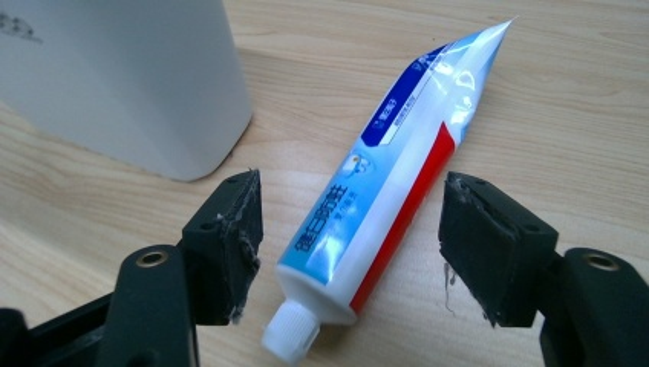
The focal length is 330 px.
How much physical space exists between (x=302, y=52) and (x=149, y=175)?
13.5 cm

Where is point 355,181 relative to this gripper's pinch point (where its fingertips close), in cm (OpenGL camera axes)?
(0.4, 0.7, -2.5)

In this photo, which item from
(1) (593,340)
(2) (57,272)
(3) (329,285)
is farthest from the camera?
(2) (57,272)

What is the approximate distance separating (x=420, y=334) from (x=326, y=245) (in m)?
0.059

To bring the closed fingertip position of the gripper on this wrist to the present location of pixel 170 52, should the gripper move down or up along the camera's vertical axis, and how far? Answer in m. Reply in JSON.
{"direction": "up", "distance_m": 0.057}

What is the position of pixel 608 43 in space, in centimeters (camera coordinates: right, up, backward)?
(19.7, 9.7, -22.9)

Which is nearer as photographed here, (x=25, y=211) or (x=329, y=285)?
(x=329, y=285)

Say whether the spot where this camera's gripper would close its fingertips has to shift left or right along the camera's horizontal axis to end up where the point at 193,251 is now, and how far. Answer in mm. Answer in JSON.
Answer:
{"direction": "left", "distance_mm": 37}

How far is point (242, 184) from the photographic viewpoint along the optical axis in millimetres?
93

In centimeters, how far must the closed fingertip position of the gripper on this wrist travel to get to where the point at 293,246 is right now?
3.1

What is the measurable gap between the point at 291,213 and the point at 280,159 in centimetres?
3.6

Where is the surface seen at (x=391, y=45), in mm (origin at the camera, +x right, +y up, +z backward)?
(49, 101, -243)

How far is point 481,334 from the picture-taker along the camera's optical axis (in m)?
0.138

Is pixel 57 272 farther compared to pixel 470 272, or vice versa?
pixel 57 272

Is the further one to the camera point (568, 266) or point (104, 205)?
point (104, 205)

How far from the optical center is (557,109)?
0.200 metres

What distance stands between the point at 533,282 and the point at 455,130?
113 millimetres

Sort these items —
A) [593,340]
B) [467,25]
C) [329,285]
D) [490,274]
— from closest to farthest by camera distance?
1. [593,340]
2. [490,274]
3. [329,285]
4. [467,25]

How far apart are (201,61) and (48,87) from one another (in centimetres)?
7.4

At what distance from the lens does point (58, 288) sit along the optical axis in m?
0.159

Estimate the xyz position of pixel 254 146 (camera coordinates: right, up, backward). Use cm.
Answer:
(-4.1, 2.2, -19.9)

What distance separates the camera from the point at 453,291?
148 mm

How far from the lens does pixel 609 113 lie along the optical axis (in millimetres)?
196

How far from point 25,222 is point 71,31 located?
129mm

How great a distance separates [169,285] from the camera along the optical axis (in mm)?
59

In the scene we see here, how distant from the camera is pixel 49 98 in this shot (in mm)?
162

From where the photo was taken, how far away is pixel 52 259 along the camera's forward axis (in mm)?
167
